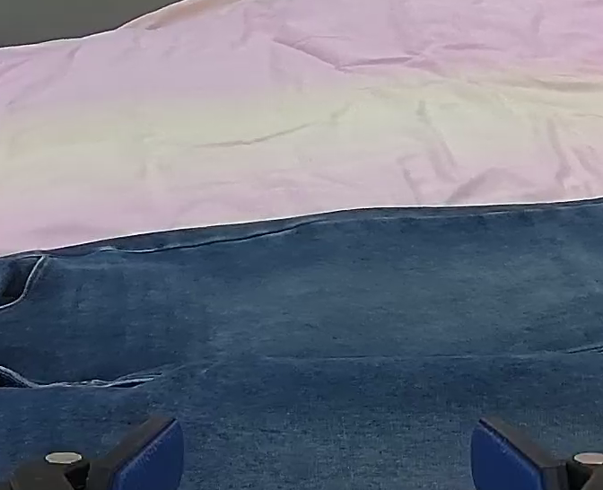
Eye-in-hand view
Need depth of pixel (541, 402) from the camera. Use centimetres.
37.4
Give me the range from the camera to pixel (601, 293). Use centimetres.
48.5
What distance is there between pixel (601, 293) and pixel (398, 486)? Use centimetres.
25.4
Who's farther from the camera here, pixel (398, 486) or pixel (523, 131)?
pixel (523, 131)
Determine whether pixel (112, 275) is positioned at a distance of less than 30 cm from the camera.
no
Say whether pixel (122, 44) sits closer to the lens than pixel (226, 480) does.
no
